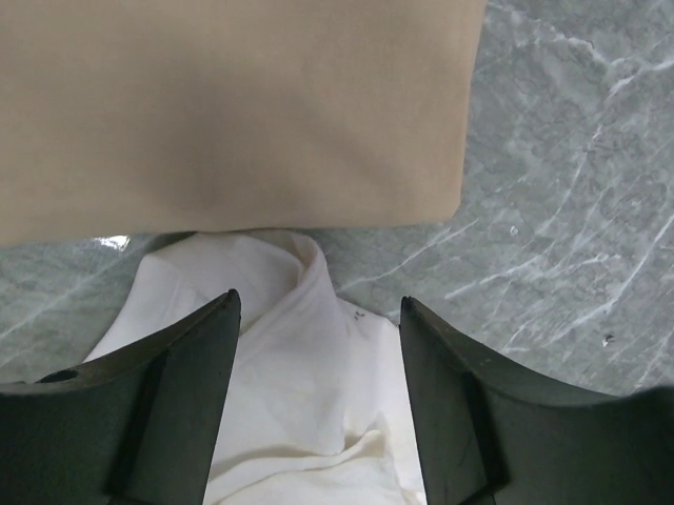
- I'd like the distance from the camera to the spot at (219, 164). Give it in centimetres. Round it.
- about 18 cm
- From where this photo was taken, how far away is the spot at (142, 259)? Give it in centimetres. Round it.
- about 20 cm
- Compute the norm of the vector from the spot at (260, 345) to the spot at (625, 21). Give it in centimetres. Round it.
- about 30 cm
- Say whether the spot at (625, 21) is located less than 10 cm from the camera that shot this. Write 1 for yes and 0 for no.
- 0
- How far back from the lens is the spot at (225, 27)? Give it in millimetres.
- about 166 mm
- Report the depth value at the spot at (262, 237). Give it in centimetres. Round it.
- about 22 cm
